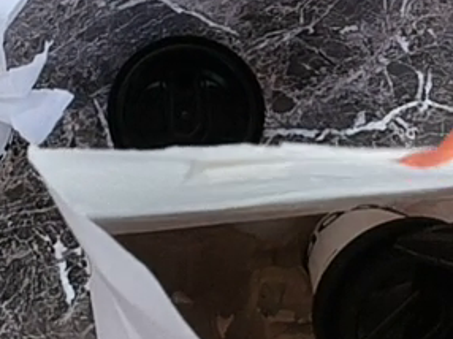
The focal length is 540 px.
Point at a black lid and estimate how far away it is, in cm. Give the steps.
Pixel: (187, 91)
Endpoints: (110, 95), (258, 87)
Size in the image = √((258 - 110)² + (95 - 87)²) = 148 px
Physical size ≈ 8.6 cm
Distance from the camera = focal length × physical size / size in the image = 540 × 8.6 / 148 = 31.4 cm
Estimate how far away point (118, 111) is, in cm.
30.4
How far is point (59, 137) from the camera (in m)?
0.332
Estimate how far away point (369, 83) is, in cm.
38.4
